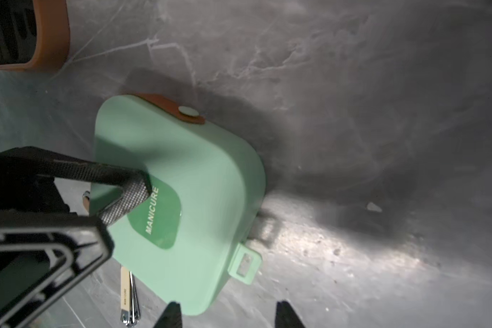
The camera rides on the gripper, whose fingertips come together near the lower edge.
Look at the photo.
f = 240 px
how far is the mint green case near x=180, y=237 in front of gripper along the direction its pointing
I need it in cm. 3.9 centimeters
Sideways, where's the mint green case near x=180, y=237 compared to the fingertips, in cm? Left 1.9 centimeters
